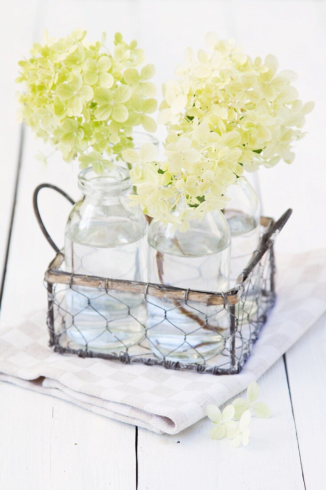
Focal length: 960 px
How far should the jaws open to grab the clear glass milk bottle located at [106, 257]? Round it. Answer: 6 centimetres.
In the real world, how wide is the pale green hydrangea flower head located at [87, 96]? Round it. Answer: 11 centimetres.
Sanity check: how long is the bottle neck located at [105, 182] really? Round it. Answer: 4 centimetres.
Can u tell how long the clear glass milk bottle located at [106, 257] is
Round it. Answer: 14 centimetres.
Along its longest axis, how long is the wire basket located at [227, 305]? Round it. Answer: 18 centimetres.
